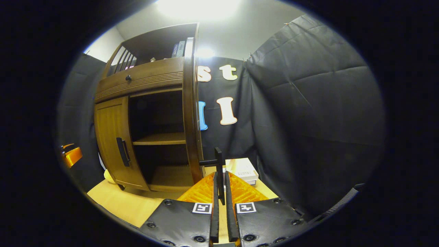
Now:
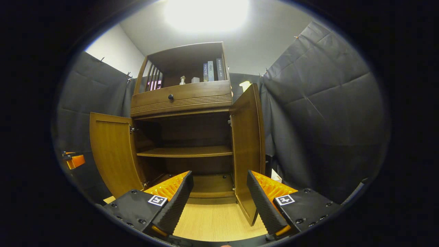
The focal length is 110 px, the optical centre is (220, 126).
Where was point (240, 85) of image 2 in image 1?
[220, 68]
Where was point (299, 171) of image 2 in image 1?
[281, 164]
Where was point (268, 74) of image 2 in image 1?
[251, 59]
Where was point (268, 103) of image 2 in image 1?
[249, 88]
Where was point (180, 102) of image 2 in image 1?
[136, 82]
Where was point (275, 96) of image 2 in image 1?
[257, 80]
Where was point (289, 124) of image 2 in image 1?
[271, 111]
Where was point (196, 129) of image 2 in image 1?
[163, 114]
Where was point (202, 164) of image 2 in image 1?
[171, 153]
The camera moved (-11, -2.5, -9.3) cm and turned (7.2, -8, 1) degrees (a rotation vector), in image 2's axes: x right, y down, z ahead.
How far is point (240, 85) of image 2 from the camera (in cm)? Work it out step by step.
Match in image 1: (220, 68)
Lens distortion: too large to triangulate
Estimated depth ≈ 141.7 cm
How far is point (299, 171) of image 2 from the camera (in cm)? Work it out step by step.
Match in image 1: (281, 164)
Lens distortion: too large to triangulate
Estimated depth ≈ 72.4 cm
